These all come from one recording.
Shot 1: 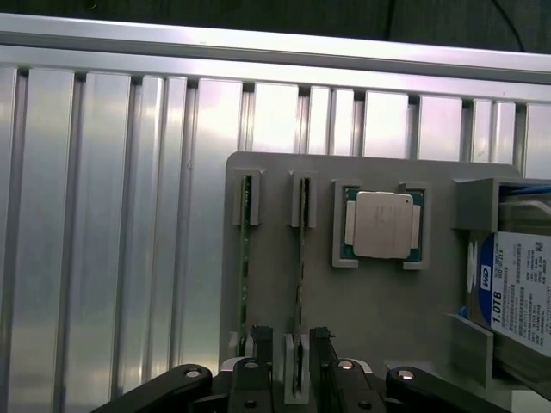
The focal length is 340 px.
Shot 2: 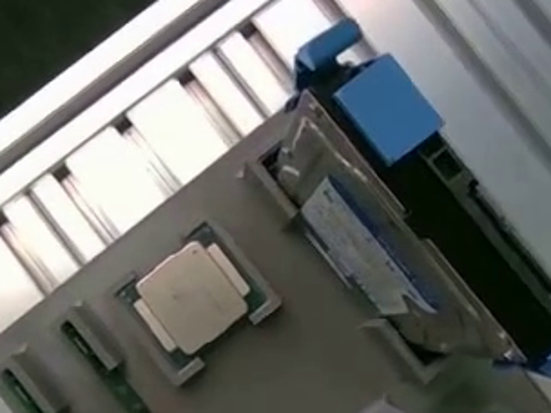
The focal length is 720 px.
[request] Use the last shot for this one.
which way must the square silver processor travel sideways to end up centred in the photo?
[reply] right
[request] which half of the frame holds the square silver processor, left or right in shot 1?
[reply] right
